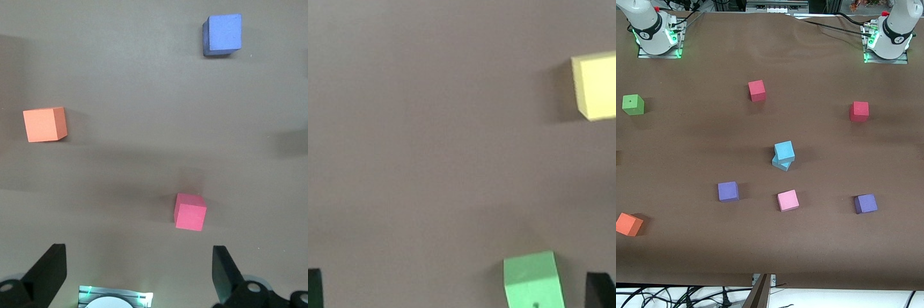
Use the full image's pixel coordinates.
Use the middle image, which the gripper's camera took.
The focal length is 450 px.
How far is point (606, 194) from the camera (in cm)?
52.5
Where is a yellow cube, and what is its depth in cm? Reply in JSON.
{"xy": [613, 82], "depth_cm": 43.7}
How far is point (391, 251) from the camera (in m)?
0.547
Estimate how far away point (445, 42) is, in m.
0.494
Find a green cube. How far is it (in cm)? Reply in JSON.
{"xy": [534, 292], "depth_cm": 48.9}
